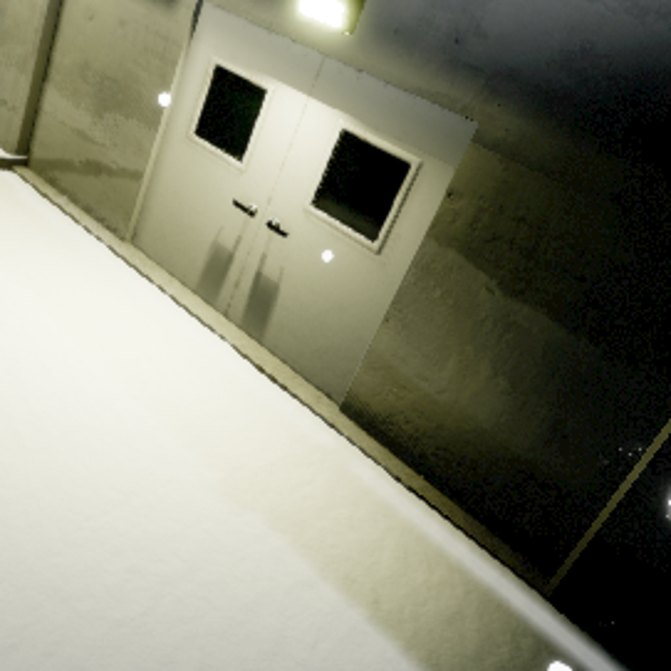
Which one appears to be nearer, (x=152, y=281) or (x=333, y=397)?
(x=333, y=397)

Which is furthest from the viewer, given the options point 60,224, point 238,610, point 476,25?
point 60,224

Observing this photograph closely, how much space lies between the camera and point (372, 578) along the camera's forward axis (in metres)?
5.11

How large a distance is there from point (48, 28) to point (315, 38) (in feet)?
11.7

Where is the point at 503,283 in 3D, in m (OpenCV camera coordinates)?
(1.10, -0.36, 5.83)

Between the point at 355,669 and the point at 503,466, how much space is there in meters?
2.12

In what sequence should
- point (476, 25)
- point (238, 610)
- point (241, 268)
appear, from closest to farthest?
point (238, 610) < point (476, 25) < point (241, 268)

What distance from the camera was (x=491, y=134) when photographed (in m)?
5.75

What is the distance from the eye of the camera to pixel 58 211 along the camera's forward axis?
818 cm

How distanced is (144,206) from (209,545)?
4.27 meters

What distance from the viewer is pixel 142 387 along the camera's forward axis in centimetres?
589

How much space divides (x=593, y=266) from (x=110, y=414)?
3.33m

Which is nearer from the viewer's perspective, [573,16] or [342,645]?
[342,645]

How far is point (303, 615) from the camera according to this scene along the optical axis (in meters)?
4.55

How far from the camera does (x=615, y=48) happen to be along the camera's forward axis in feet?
17.3

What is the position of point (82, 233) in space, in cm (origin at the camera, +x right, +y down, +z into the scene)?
(-265, -107, 792)

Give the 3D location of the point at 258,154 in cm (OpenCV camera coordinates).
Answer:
(-71, -160, 699)

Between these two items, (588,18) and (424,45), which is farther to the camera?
(424,45)

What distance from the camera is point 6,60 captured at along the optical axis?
8.49 m

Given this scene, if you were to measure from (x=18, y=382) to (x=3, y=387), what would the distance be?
0.14m

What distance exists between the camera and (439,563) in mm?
5557

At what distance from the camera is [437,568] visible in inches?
216

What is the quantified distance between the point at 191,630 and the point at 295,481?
1.72 metres
